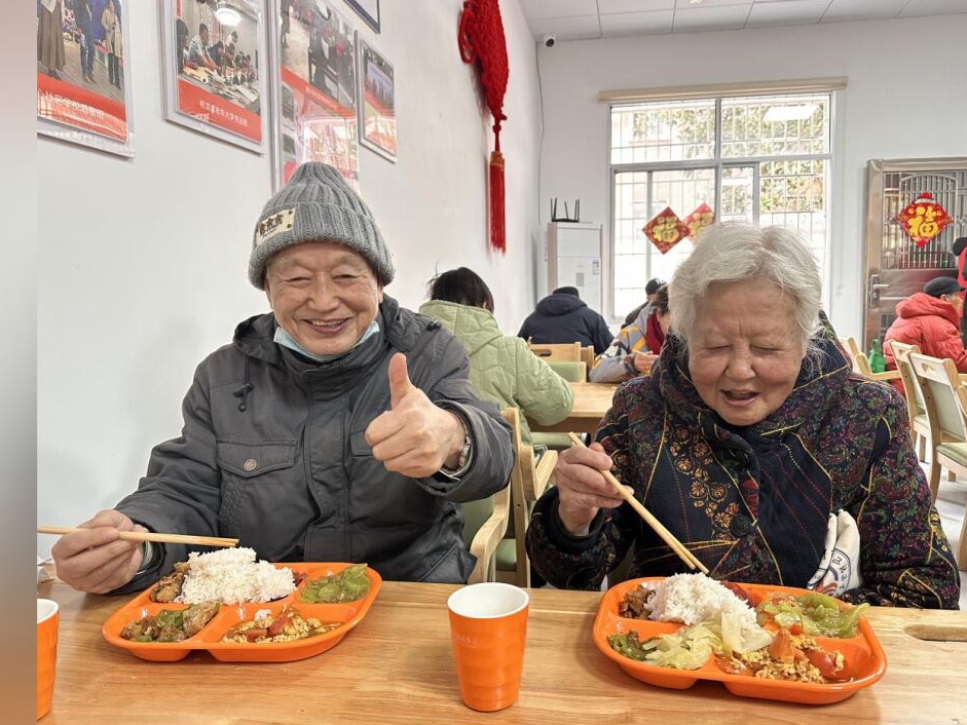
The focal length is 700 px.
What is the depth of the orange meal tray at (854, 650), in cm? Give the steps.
Endpoints: (592, 624), (888, 659)
True size ≈ 30.8 cm
Size in pixels = √((888 − 592)² + (659 − 624)²) = 298 px
Depth = focal length × true size ÷ size in pixels = 700 × 30.8 ÷ 298 = 72.3 cm
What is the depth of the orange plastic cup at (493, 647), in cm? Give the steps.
Endpoints: (488, 582), (488, 712)
True size ≈ 12.5 cm
Size in pixels = 712 − 582 = 130 px
Depth = focal length × true size ÷ size in pixels = 700 × 12.5 ÷ 130 = 67.3 cm
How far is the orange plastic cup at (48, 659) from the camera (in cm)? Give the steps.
Endpoints: (46, 598), (46, 715)
True size ≈ 9.9 cm
Size in pixels = 715 − 598 = 117 px
Depth = focal length × true size ÷ size in pixels = 700 × 9.9 ÷ 117 = 59.2 cm
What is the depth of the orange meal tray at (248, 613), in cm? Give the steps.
Endpoints: (103, 638), (381, 588)
True size ≈ 33.2 cm
Size in pixels = √((381 − 103)² + (638 − 588)²) = 282 px
Depth = focal length × true size ÷ size in pixels = 700 × 33.2 ÷ 282 = 82.4 cm
